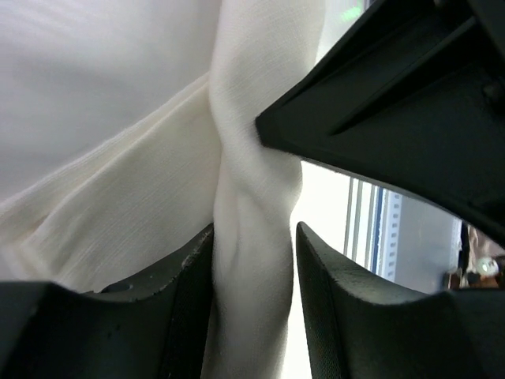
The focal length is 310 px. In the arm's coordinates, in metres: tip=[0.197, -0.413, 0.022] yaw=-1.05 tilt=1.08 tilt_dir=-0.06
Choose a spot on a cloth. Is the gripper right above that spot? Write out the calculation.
Cloth: pixel (88, 223)
Spot straight below the gripper: (253, 229)
Offset right in the picture ≈ -0.069 m
Offset up in the picture ≈ 0.010 m
Picture right, in the arm's axes = (cos(yaw), sin(yaw)) = (cos(-1.05), sin(-1.05)) = (0.498, -0.867)
Picture up, in the arm's axes = (-sin(yaw), cos(yaw)) = (0.867, 0.498)
Move = offset right × picture right + offset up × picture up = -0.069 × (0.498, -0.867) + 0.010 × (0.867, 0.498) = (-0.026, 0.065) m
New position = tip + move = (0.197, -0.413) + (-0.026, 0.065) = (0.171, -0.348) m
Length of the move = √((-0.026)² + 0.065²) = 0.070 m
Lined up (within 0.02 m)? 0.070 ≥ 0.02, so no
